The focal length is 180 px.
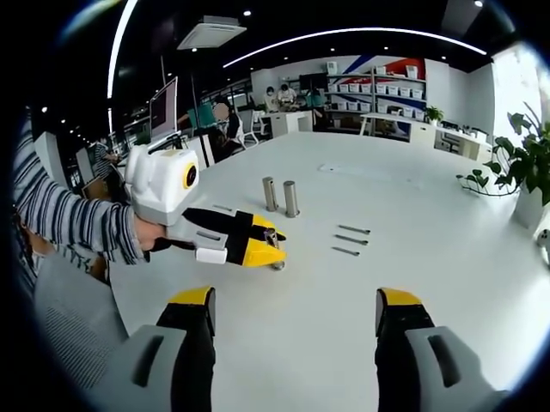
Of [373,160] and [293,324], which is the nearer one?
[293,324]

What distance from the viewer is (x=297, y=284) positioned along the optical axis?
0.21 m

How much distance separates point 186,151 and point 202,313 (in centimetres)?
15.4

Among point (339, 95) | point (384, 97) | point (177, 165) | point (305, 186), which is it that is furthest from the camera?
point (339, 95)

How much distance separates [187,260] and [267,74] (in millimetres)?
6754

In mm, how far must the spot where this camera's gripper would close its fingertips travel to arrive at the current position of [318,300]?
81

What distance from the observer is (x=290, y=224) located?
313 mm

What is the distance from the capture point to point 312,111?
3.68m

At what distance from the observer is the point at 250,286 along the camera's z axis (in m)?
0.21

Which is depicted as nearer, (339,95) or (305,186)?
(305,186)

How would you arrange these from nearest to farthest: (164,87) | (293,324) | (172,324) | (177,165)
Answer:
(172,324)
(177,165)
(293,324)
(164,87)

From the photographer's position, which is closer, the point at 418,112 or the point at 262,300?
the point at 262,300

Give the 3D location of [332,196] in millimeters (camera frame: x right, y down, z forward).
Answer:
(98, -31, 379)

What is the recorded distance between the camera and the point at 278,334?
0.516 feet

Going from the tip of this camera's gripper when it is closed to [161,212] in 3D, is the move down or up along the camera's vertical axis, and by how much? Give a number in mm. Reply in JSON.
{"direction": "up", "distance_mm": 60}

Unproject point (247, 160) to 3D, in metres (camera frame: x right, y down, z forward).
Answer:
(-0.149, -0.198, 0.682)

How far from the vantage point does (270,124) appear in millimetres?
3608

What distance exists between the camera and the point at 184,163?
14.9 cm

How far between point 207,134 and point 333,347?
2.41 metres

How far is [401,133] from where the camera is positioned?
3492mm

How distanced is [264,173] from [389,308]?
49.7cm

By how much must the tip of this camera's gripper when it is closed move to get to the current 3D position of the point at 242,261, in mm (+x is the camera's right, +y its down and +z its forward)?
(-48, -11, 51)

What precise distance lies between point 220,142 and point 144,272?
2507 mm

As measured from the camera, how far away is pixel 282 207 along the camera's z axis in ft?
1.19

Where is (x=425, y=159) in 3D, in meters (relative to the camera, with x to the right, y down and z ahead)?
(0.569, -0.211, 0.562)

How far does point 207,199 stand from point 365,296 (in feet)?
1.33

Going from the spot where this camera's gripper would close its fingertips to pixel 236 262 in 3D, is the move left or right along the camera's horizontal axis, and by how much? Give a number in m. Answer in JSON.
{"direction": "left", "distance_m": 0.054}
